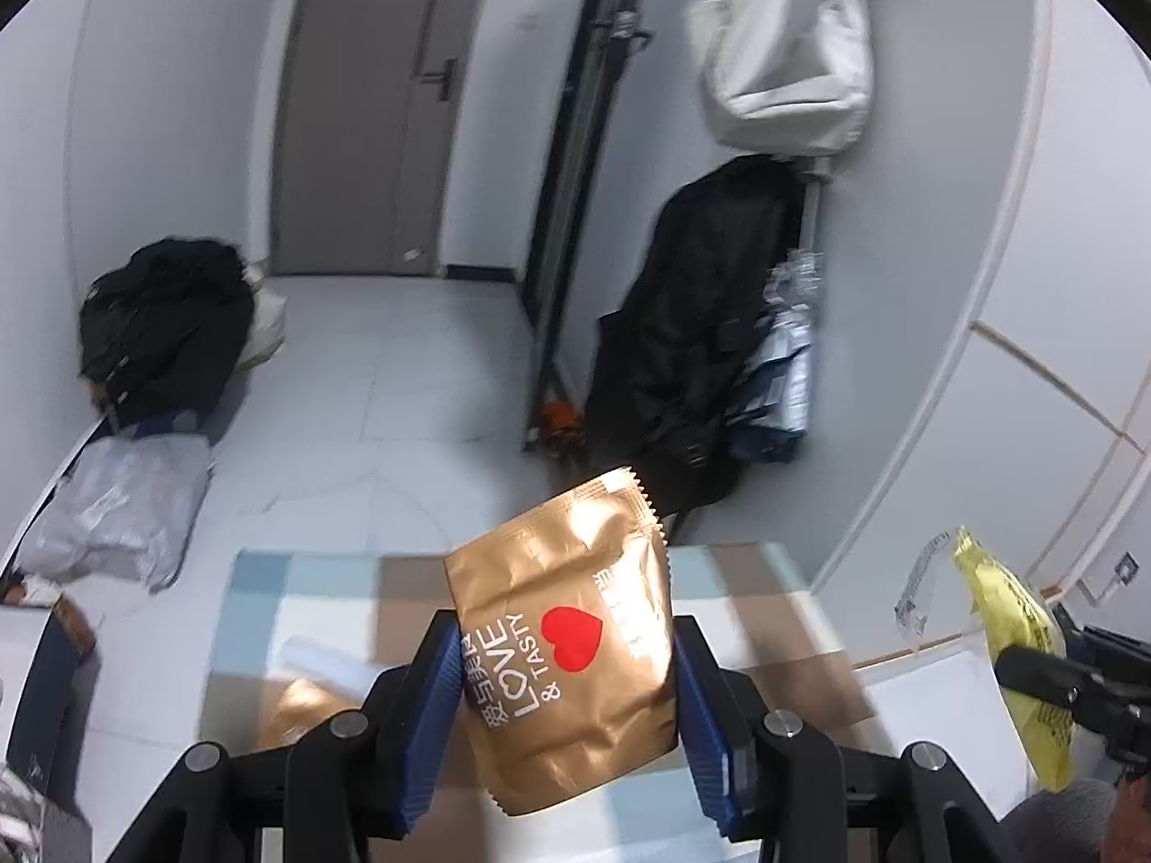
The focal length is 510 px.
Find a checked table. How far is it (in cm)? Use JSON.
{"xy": [313, 592], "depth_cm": 29.6}
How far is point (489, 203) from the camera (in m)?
1.989
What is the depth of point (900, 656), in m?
0.744
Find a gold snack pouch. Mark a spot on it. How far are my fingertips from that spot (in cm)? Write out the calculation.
Where the fingertips would meet: at (560, 635), depth ≈ 13.1 cm
Gold snack pouch: at (562, 650), depth ≈ 10.3 cm
Ahead = object depth − fingertip depth = 10.3 − 13.1 = -2.8 cm
Right of the fingertips ≈ 0.0 cm
Down from the fingertips ≈ -0.4 cm
Distance = √(ahead² + right² + down²) = √((-2.8)² + 0.0² + (-0.4)²) = 2.8 cm
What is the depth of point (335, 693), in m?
0.247
